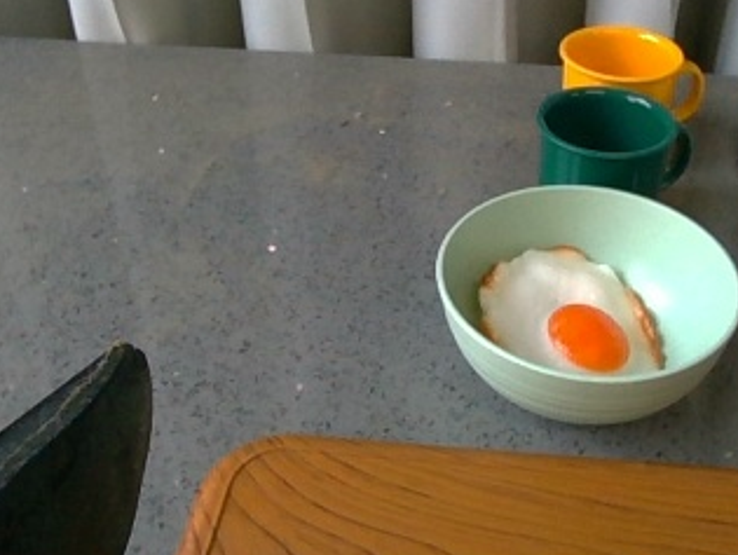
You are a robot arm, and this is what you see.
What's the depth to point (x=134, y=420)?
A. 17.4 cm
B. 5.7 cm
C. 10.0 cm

C

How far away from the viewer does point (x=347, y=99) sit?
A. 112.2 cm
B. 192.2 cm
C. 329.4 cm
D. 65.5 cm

D

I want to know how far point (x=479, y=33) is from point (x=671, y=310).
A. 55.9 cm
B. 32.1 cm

B

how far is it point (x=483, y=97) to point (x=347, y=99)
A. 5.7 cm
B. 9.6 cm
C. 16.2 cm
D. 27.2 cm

B

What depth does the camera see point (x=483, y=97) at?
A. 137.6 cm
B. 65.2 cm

B

